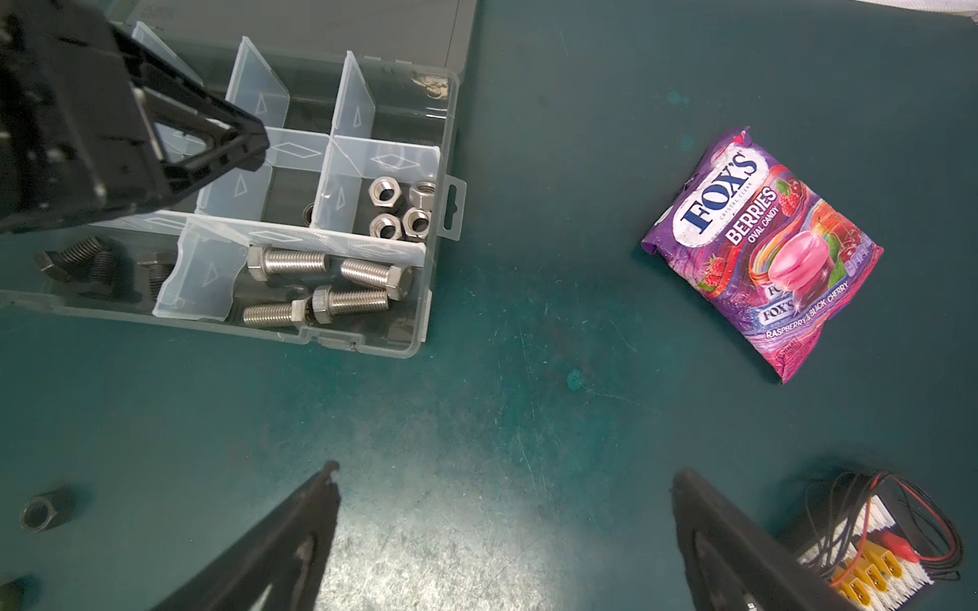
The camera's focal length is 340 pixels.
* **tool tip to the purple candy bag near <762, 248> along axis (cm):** 18
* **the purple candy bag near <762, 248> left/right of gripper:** right
